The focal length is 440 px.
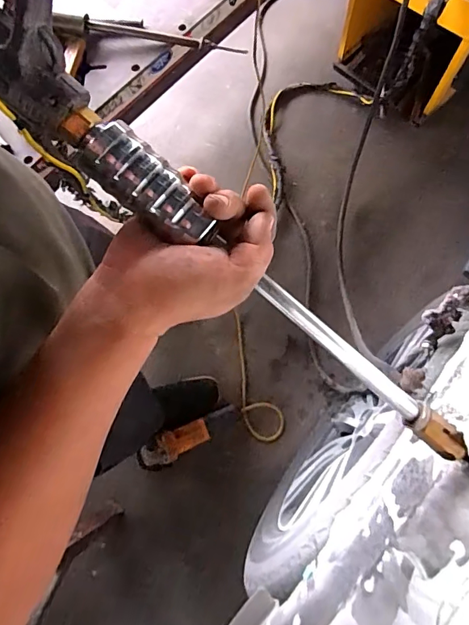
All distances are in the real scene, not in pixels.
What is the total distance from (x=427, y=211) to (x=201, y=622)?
4.201 ft

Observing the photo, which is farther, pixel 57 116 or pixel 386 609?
pixel 386 609

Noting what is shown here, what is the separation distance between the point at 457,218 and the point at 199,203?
1.325 m

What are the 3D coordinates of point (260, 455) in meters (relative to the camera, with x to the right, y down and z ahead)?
(0.074, 0.358, 1.319)

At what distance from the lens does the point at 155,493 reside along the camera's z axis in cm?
128.7

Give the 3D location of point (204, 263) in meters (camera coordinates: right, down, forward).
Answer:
(-0.019, -0.035, 0.287)

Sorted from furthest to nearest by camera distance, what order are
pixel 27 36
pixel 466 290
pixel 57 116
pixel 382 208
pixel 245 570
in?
pixel 382 208, pixel 245 570, pixel 466 290, pixel 57 116, pixel 27 36

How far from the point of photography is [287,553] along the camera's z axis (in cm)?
72.2

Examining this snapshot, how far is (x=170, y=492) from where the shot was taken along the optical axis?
1285mm

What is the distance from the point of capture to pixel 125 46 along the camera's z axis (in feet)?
3.081

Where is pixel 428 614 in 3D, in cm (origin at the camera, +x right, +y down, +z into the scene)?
(13.5, 19.7, 35.9)

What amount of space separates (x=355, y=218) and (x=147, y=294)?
50.60 inches

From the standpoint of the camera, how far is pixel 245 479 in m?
1.290

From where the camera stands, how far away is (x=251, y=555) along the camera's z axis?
2.930 feet

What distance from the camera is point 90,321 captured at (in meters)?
0.295

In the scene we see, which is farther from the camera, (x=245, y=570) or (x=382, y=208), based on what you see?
(x=382, y=208)

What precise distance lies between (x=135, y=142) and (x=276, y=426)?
1.107 m

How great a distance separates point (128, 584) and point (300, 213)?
1123mm

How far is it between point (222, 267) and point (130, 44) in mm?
916

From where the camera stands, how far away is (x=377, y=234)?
1.417 meters

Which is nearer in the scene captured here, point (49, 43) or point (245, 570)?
point (49, 43)

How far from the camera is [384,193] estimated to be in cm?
144.9

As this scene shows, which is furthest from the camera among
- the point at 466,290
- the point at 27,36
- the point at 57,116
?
the point at 466,290
